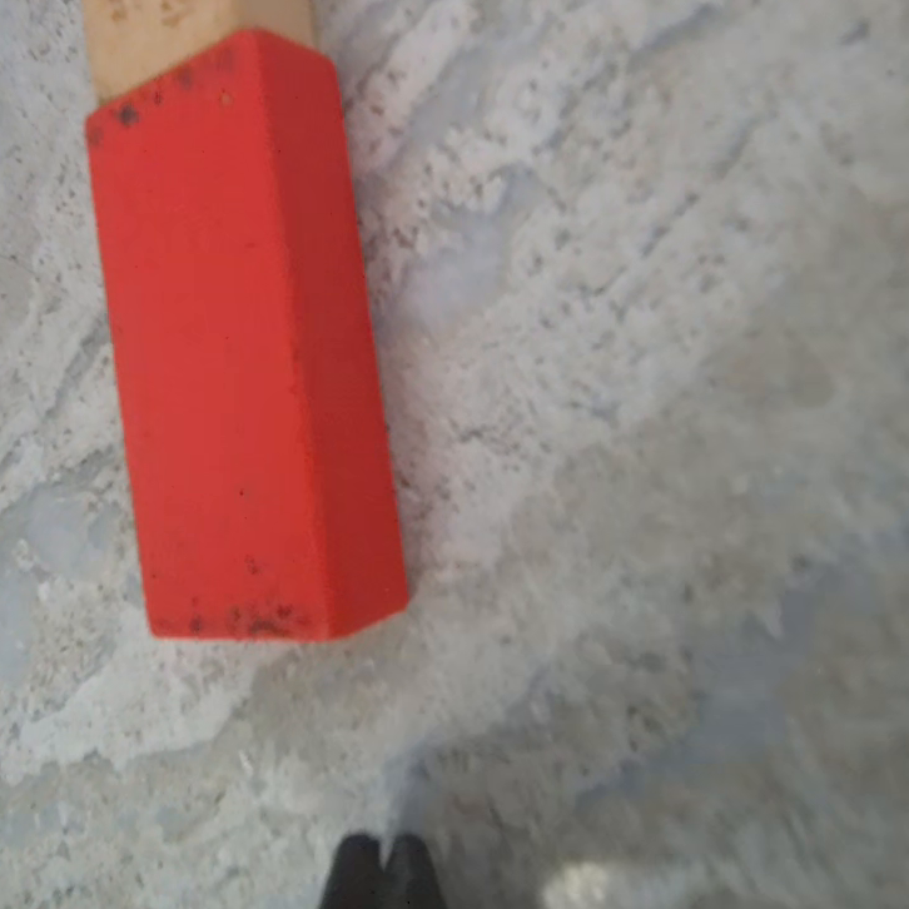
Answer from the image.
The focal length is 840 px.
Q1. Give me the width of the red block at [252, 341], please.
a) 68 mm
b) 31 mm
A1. b

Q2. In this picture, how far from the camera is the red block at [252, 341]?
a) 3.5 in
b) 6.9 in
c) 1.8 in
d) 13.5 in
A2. a

